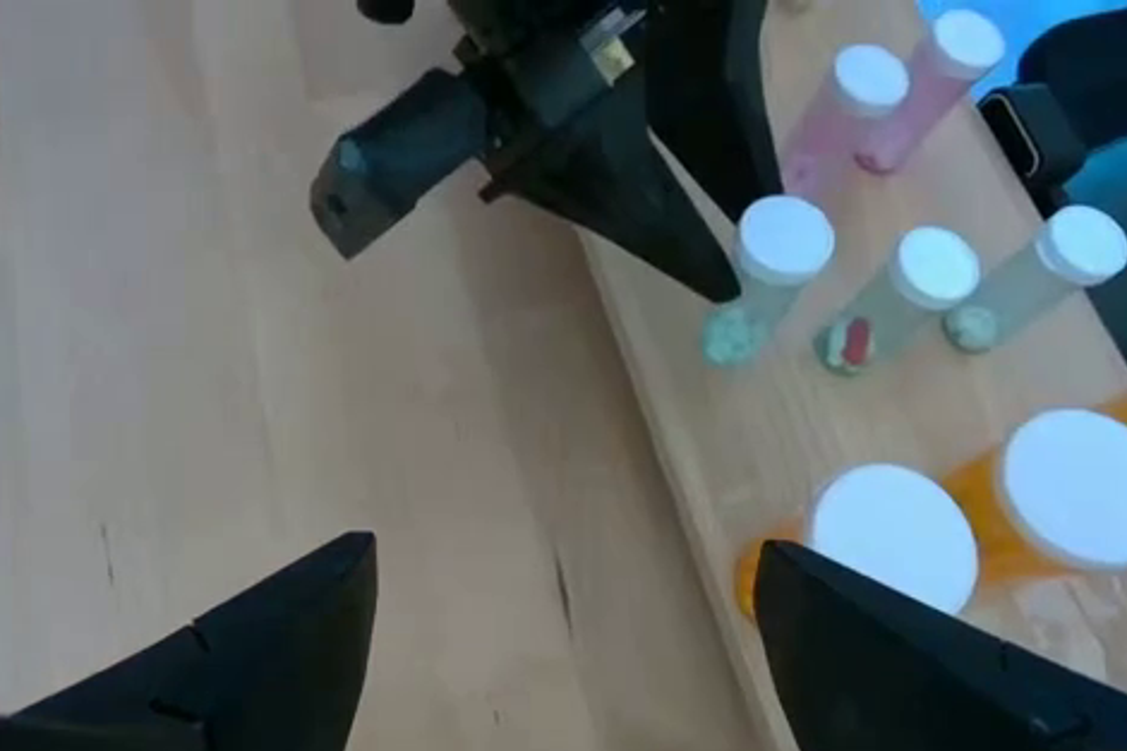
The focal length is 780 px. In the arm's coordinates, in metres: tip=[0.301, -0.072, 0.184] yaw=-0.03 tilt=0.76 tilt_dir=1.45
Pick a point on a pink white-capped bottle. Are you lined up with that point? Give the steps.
Pink white-capped bottle: pixel (862, 92)
Where the gripper would land, going straight down: (481, 698)
Gap right in the picture ≈ 0.121 m
Gap up in the picture ≈ 0.188 m
Picture right, in the arm's axes = (cos(yaw), sin(yaw)) = (cos(-0.03), sin(-0.03)) = (1.000, -0.030)
Picture up, in the arm's axes = (-sin(yaw), cos(yaw)) = (0.030, 1.000)
Move = gap right * picture right + gap up * picture up = 0.121 * (1.000, -0.030) + 0.188 * (0.030, 1.000) = (0.127, 0.184) m
Goal = tip + move = (0.301, -0.072) + (0.127, 0.184) = (0.428, 0.112) m
Length of the move = sqrt(0.127^2 + 0.184^2) = 0.224 m
Lined up (within 0.02 m)? 0.224 >= 0.02, so no
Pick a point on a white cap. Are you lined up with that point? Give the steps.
White cap: pixel (1085, 481)
Where the gripper would land, going straight down: (481, 698)
Gap right in the picture ≈ 0.160 m
Gap up in the picture ≈ 0.049 m
Picture right, in the arm's axes = (cos(yaw), sin(yaw)) = (cos(-0.03), sin(-0.03)) = (1.000, -0.030)
Picture up, in the arm's axes = (-sin(yaw), cos(yaw)) = (0.030, 1.000)
Move = gap right * picture right + gap up * picture up = 0.160 * (1.000, -0.030) + 0.049 * (0.030, 1.000) = (0.161, 0.044) m
Goal = tip + move = (0.301, -0.072) + (0.161, 0.044) = (0.462, -0.028) m
Length of the move = sqrt(0.161^2 + 0.044^2) = 0.167 m
Lined up (within 0.02 m)? 0.167 >= 0.02, so no
